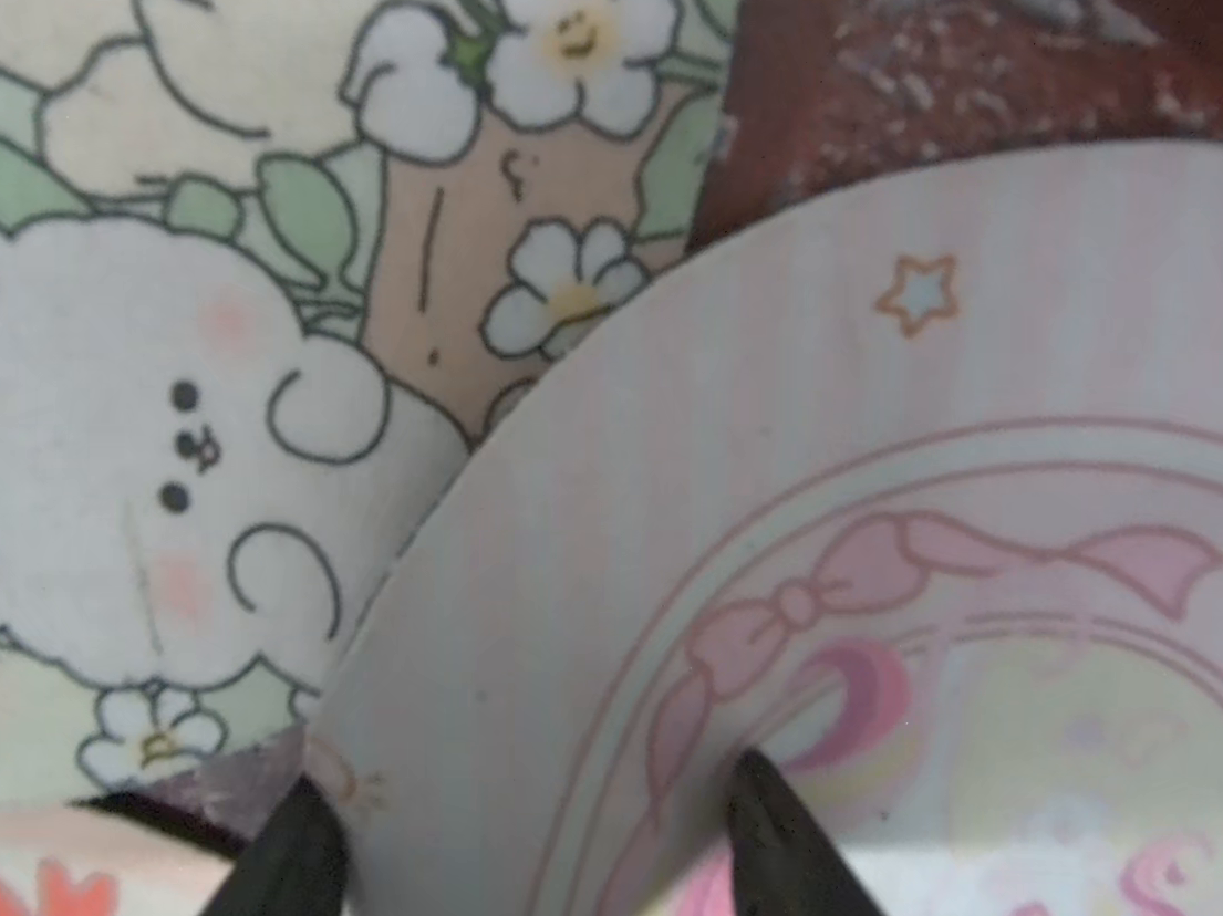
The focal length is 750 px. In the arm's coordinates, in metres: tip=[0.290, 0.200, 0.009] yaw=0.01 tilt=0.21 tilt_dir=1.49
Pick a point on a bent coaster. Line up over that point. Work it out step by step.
Bent coaster: at (1077, 492)
Going straight down, the gripper lands at: (535, 794)
Offset right in the image ≈ 0.060 m
Offset up in the image ≈ 0.039 m
Image right, in the arm's axes = (cos(yaw), sin(yaw)) = (cos(0.01), sin(0.01)) = (1.000, 0.010)
Image up, in the arm's axes = (-sin(yaw), cos(yaw)) = (-0.010, 1.000)
Move = offset right × image right + offset up × image up = 0.060 × (1.000, 0.010) + 0.039 × (-0.010, 1.000) = (0.060, 0.040) m
New position = tip + move = (0.290, 0.200) + (0.060, 0.040) = (0.350, 0.240) m
Distance to move = √(0.060² + 0.040²) = 0.072 m
Lined up before the move (within 0.02 m)? 0.072 ≥ 0.02, so no
